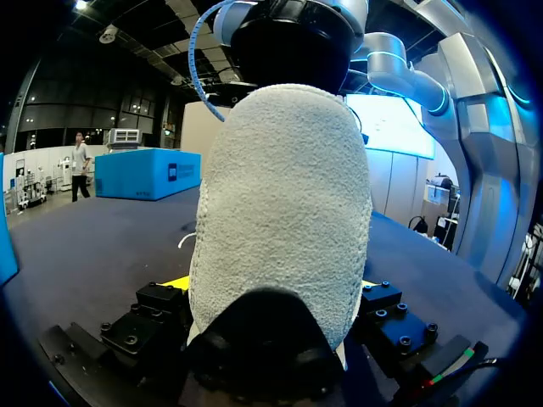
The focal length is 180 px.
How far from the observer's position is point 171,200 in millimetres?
436

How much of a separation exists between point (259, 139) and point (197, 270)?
0.059m

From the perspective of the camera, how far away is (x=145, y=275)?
13.3cm

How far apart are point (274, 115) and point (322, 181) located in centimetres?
3.3

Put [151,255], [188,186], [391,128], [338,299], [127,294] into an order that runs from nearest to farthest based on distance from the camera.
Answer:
[338,299]
[127,294]
[151,255]
[188,186]
[391,128]

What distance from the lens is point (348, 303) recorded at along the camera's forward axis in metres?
0.061

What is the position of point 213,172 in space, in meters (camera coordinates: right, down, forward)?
(-0.023, -0.014, 0.070)

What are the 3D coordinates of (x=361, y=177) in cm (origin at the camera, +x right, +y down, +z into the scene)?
(3.8, -1.2, 6.7)

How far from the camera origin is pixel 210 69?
13.597 ft

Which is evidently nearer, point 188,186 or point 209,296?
point 209,296

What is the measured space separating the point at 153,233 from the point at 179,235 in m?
0.043

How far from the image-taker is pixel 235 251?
0.206ft

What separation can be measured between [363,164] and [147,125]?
6.729 m

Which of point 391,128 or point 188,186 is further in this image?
point 391,128

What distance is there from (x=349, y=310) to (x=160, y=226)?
0.286 meters

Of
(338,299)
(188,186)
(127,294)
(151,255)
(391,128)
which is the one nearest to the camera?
(338,299)

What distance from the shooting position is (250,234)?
0.063 metres

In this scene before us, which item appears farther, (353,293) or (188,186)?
(188,186)

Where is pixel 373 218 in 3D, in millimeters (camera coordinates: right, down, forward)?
(267, 28, 408)

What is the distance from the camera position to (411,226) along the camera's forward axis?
6.706ft

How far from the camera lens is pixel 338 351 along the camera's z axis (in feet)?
0.199

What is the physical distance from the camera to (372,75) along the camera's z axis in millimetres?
324

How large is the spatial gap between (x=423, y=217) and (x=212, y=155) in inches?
116.21
